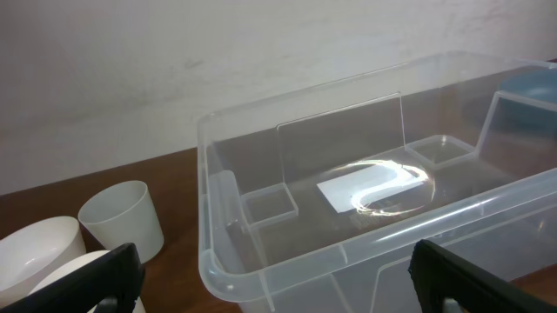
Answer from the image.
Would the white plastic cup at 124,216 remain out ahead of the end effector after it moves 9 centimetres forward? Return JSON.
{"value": true}
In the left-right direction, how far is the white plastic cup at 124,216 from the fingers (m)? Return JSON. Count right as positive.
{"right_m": -0.164}
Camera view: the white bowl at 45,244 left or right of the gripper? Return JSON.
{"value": "left"}
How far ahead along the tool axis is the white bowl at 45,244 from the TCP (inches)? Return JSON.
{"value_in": 8.3}
